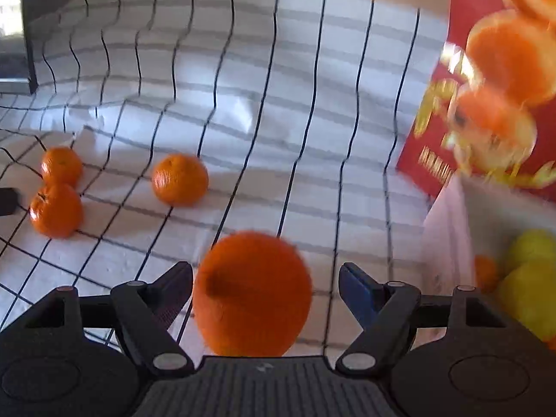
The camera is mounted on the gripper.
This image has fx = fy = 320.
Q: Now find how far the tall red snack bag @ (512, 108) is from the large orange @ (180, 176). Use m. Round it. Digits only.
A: 0.28
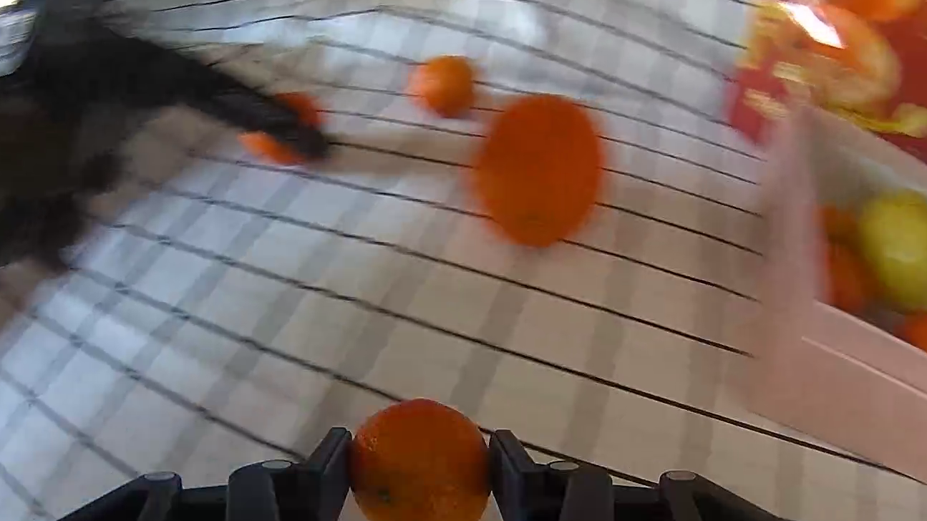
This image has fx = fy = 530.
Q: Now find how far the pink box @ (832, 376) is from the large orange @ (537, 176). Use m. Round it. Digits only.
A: 0.15
